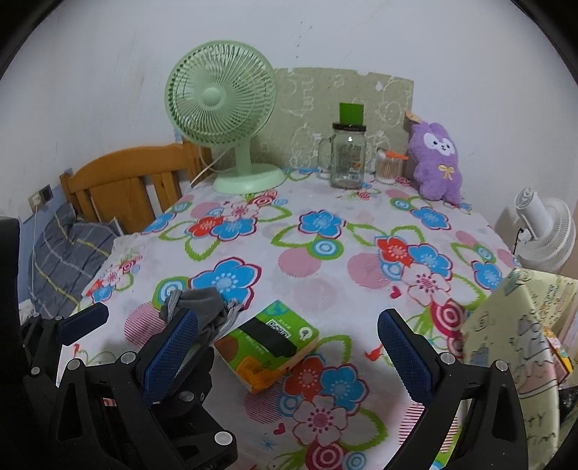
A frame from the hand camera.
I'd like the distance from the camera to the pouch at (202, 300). About 18.6 cm from the camera.
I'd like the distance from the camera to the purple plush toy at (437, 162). About 39.1 cm from the camera.
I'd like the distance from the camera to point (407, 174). About 51.3 cm from the camera.
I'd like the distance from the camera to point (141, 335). About 18.5 cm from the camera.
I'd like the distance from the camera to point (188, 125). About 34.1 cm from the camera.
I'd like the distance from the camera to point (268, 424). About 12.6 cm from the camera.
